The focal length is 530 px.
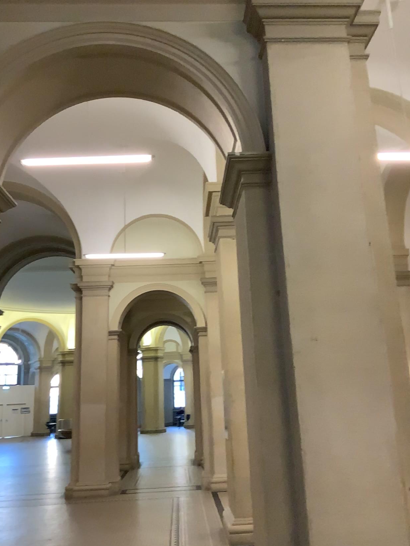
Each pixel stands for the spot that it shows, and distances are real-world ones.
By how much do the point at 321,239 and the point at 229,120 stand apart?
3.39 ft

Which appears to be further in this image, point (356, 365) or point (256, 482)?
point (256, 482)

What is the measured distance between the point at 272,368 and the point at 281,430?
34 centimetres

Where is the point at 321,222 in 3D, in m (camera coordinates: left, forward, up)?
(-0.69, 3.09, 0.30)

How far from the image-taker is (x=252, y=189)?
10.9 feet

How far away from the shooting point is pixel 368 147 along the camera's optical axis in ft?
11.1

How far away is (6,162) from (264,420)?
264cm

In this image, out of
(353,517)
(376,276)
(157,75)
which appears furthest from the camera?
(157,75)

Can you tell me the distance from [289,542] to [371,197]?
6.68ft

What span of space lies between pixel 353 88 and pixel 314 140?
482 millimetres

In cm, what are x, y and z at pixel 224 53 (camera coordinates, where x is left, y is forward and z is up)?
(-13, 356, 150)

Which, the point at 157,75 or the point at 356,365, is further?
the point at 157,75

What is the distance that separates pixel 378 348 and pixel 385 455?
0.56 meters

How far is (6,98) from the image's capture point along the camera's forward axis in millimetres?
3502

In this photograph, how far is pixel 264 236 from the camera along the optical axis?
325cm

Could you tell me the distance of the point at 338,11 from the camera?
339 centimetres

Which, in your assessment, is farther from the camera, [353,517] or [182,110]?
[182,110]

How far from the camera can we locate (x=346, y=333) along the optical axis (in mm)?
2951

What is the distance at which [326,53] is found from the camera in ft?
11.0

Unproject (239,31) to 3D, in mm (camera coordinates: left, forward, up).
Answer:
(-242, 3622, 1688)

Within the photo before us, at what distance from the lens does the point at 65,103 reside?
13.3ft

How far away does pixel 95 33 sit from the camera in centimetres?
353

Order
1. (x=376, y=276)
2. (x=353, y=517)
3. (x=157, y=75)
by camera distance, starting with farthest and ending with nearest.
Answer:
(x=157, y=75) > (x=376, y=276) > (x=353, y=517)
